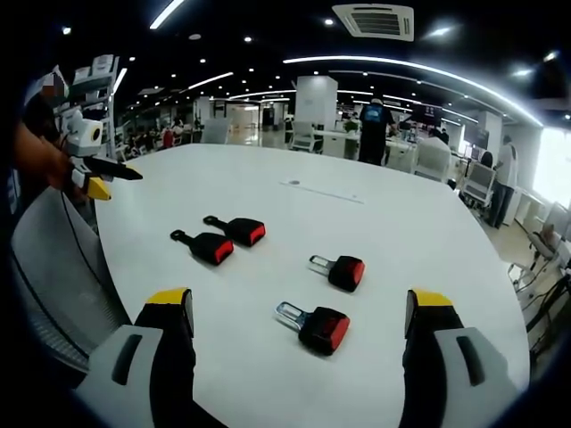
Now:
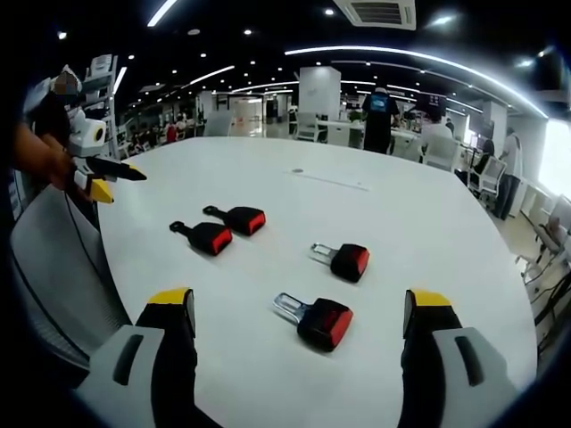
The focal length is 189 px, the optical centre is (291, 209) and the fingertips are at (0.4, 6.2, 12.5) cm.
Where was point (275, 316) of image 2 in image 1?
[277, 324]
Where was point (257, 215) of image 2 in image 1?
[257, 227]
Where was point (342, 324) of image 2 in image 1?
[340, 330]
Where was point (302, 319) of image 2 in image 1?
[302, 326]
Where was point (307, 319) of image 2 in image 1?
[308, 326]
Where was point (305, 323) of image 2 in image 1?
[306, 329]
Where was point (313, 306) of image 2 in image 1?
[313, 314]
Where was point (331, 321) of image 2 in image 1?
[330, 327]
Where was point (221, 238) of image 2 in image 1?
[223, 249]
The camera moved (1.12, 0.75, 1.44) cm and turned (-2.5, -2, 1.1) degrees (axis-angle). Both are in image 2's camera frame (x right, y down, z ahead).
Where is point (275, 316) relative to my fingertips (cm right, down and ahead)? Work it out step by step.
Match in image 1: (277, 324)
Lens distortion: noticeable, but triangulation still works here
Corrected for the turn = (277, 324) rotated by (2.5, 2, -1.1) degrees = (286, 313)
Shift in x = 286 - 275 = 11 px
Pixels from centre = 286 - 291 = -5 px
Depth = (focal length * move right - pixels from centre * move ahead) / shift = (189 * 1.12 - (-5) * 1.44) / 11 = (211.68 - (-7.2)) / 11 = 218.88 / 11 = 19.9 cm
Right of the camera: about -1.9 cm
Down from the camera: about 12.8 cm
From the fingertips = (right, down, depth) - fingertips = (-1.9, 12.8, 19.9) - (0.4, 6.2, 12.5) = (-2.3, 6.6, 7.4) cm
Between the fingers? no
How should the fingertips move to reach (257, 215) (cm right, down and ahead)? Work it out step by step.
Match in image 1: (257, 227)
Lens distortion: small
Corrected for the turn = (257, 227) rotated by (2.5, 2, -1.1) degrees = (264, 219)
Shift in x = 264 - 257 = 7 px, too small to triangulate
Estimated depth: about 34.9 cm
Right of the camera = (x - centre x) * depth / focal length = (257 - 291) * 34.9 / 189 = -6.3 cm
Down from the camera = (y - centre y) * depth / focal length = (215 - 209) * 34.9 / 189 = 1.1 cm
From the fingertips = (right, down, depth) - fingertips = (-6.3, 1.1, 34.9) - (0.4, 6.2, 12.5) = (-6.7, -5.1, 22.4) cm
Between the fingers? no
